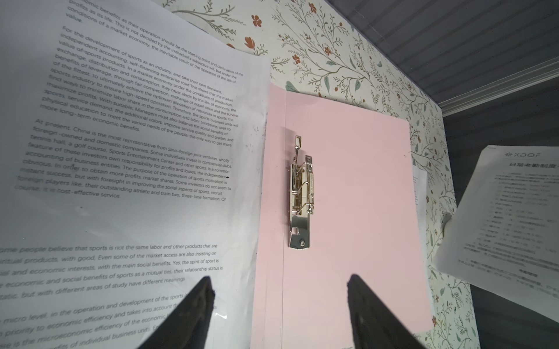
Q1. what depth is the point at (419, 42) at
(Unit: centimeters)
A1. ~50.7 centimeters

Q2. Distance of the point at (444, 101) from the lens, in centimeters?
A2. ~71.7 centimeters

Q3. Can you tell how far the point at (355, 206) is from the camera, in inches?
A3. ~12.1 inches

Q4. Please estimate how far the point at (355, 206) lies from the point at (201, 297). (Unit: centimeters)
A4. ~27.3 centimeters

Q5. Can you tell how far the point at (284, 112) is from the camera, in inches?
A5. ~10.7 inches

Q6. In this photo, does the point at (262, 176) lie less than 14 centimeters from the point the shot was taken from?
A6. No

